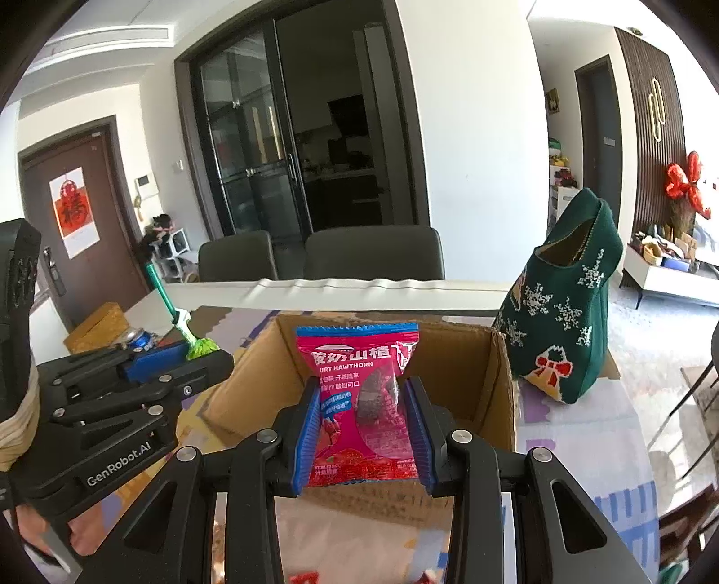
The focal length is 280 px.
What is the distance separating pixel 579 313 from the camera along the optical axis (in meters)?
0.240

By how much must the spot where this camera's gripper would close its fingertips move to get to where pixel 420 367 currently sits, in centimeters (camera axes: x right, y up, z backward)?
(5.7, -2.2, -14.2)

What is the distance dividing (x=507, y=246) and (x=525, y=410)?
1.146 metres

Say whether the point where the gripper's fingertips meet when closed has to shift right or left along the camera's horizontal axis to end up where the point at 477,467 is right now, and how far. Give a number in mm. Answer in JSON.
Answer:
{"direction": "right", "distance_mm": 29}

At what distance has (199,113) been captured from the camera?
4.328 feet

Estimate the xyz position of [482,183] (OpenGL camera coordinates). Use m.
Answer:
(0.549, 0.581, -1.096)

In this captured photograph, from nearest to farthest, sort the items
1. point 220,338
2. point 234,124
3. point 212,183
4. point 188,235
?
point 220,338, point 234,124, point 212,183, point 188,235

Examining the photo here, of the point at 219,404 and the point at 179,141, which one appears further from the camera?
the point at 179,141

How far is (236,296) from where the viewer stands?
723 mm

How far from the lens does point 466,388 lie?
271mm

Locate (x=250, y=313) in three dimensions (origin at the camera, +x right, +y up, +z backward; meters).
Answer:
(-0.272, -0.009, -0.629)

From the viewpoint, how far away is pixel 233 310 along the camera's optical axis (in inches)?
25.77

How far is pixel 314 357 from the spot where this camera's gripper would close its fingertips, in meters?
0.028

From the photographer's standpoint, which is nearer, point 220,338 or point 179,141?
point 220,338

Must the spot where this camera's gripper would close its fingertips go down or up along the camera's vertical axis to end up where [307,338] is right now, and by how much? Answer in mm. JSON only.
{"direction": "up", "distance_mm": 23}

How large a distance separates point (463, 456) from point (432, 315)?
46.7cm

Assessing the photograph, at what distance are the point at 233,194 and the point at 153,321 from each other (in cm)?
133.3

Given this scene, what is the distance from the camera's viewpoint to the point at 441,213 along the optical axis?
1.240 meters

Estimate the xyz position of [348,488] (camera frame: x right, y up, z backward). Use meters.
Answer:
(-0.010, -0.120, -0.158)

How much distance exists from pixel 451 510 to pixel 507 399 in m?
0.086

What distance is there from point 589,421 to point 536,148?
119.5 cm

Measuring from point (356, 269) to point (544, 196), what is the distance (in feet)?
3.351

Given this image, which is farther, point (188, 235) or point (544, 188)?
point (188, 235)

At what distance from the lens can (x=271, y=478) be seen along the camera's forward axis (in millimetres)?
61

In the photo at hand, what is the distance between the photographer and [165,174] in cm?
157.6

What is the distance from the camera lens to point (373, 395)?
0.367ft

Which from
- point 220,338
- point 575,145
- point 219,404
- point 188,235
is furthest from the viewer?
point 575,145
